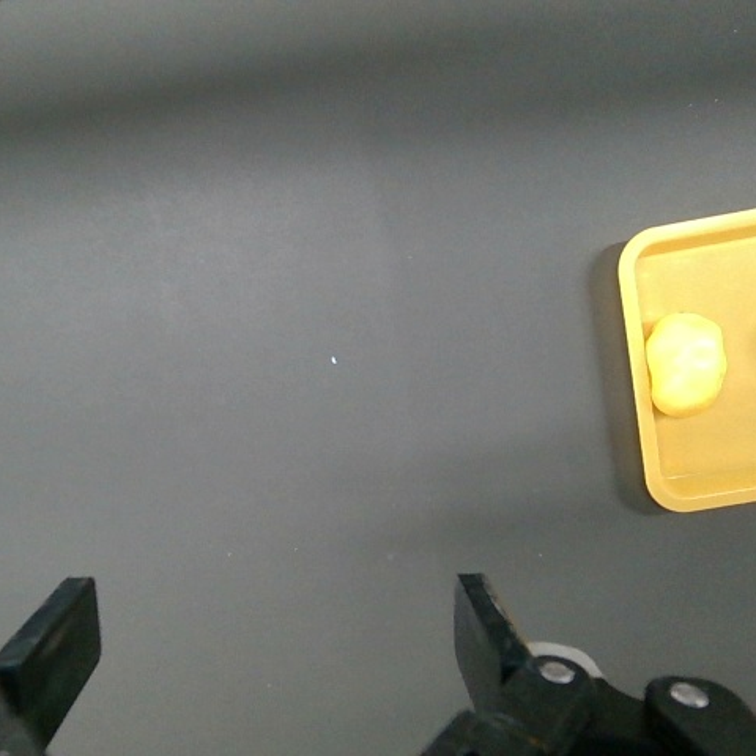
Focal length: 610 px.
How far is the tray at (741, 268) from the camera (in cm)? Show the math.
Real size ≈ 26.1 cm
Edge pixels: (713, 217), (751, 501)
Size in the image = √((751 - 713)² + (501 - 217)²) = 287 px
Distance from the camera = focal length · real size / size in the image = 610 · 26.1 / 287 = 55.5 cm
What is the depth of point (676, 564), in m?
0.592
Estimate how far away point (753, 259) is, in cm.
56.3
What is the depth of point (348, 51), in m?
0.563
